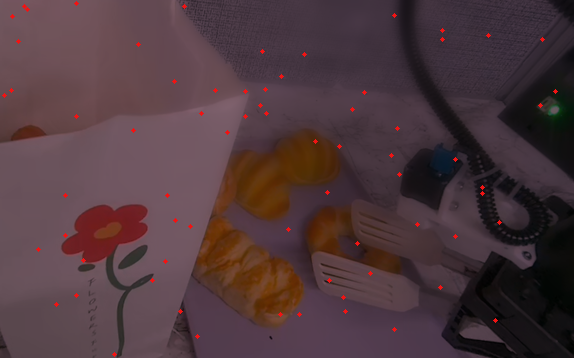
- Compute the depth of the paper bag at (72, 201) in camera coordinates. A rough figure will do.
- roughly 14 cm
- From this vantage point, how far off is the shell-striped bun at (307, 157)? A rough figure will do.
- roughly 50 cm
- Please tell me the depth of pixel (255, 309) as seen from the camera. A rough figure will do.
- roughly 36 cm
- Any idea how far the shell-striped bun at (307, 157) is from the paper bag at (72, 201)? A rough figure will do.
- roughly 38 cm
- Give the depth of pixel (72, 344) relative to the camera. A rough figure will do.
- roughly 22 cm
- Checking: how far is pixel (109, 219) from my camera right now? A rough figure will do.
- roughly 16 cm
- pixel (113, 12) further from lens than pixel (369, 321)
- no
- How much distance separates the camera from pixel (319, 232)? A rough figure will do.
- roughly 44 cm
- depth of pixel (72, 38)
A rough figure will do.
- roughly 29 cm
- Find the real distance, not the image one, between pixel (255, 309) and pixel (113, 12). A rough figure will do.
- roughly 26 cm
